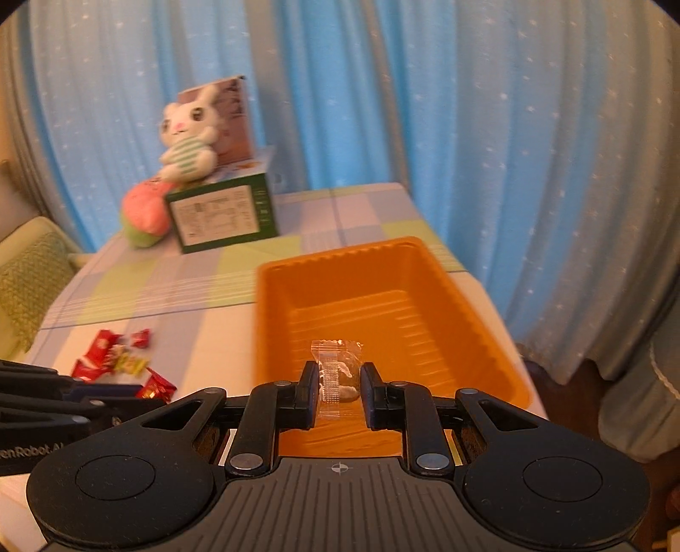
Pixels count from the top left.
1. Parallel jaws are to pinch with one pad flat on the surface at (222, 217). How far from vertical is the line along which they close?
86°
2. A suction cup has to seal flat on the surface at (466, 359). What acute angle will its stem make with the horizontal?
14°
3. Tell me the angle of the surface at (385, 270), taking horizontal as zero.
72°
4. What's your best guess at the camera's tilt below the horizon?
36°
